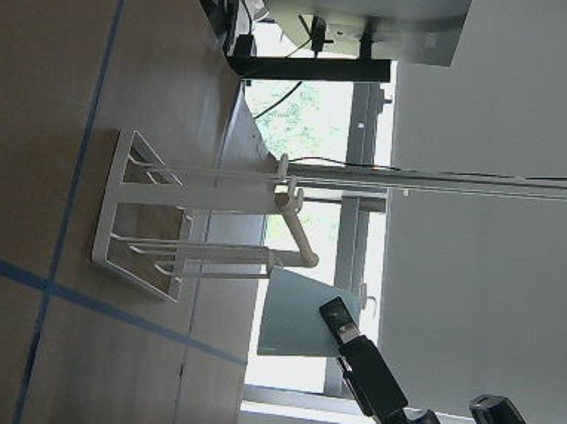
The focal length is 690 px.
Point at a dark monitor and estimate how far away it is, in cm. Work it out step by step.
Pixel: (386, 15)
Edges: (266, 4), (464, 24)
Size in the image = √((464 - 266)² + (24 - 4)²) = 199 px
True size ≈ 31.1 cm
Distance from the camera = focal length × true size / size in the image = 690 × 31.1 / 199 = 107.8 cm
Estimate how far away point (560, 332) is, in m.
2.422
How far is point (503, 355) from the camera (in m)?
2.427
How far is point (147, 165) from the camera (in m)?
0.698
